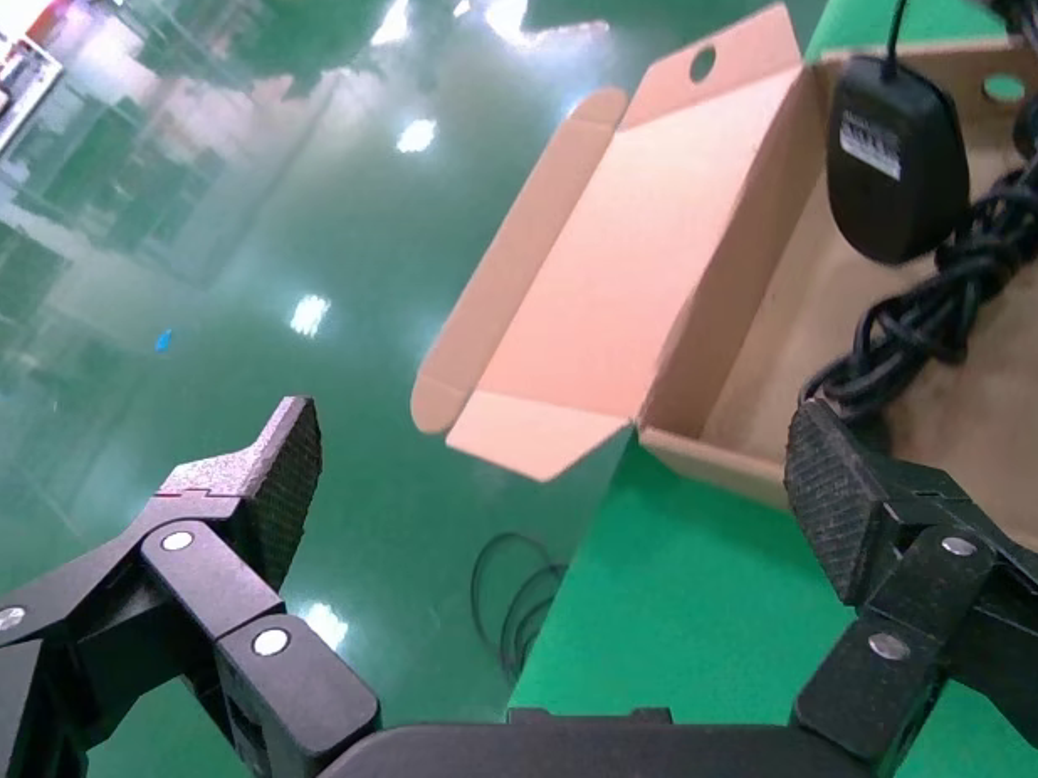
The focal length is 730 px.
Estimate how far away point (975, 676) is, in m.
0.102
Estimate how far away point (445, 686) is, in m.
1.331
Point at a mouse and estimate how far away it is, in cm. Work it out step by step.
Location: (897, 140)
Opposite edges: (829, 136), (954, 106)
Apparent span = √((954 - 829)² + (136 - 106)²) = 129 px
Real span ≈ 5.0 cm
Depth = focal length × real span / apparent span = 730 × 5.0 / 129 = 28.3 cm
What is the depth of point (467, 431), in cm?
48.0
